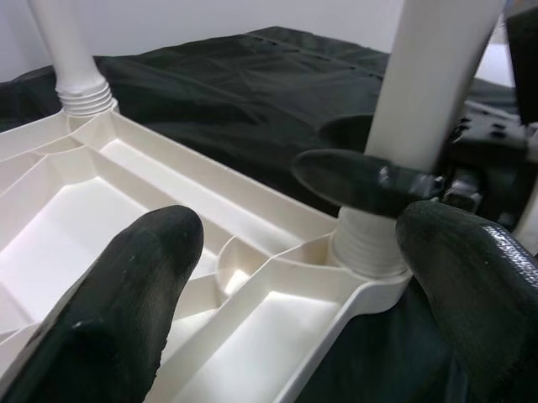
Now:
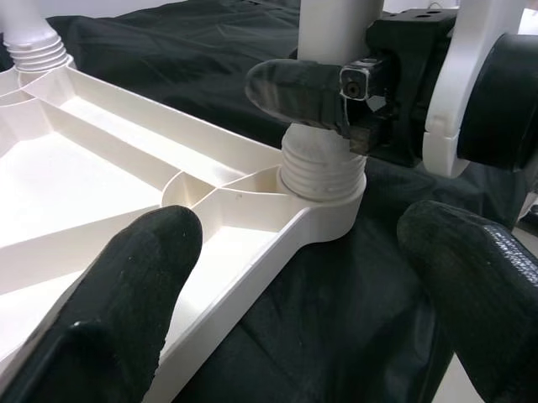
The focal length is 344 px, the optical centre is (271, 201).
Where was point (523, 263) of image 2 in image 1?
on the gripper
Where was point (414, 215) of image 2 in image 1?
on the gripper
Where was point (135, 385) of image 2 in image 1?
on the gripper
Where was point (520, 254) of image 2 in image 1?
on the gripper
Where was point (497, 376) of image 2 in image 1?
on the gripper
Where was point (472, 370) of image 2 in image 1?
on the gripper
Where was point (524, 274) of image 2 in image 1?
on the gripper
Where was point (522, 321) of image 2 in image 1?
on the gripper
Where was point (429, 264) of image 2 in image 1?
on the gripper
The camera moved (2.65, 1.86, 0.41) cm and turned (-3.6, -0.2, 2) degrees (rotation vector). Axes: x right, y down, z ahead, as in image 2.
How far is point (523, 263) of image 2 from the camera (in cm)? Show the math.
Match in image 1: it moves with the camera, so can't triangulate
Estimated depth: about 6.0 cm
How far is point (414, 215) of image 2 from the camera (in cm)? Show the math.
Match in image 1: it moves with the camera, so can't triangulate
Estimated depth: about 8.7 cm
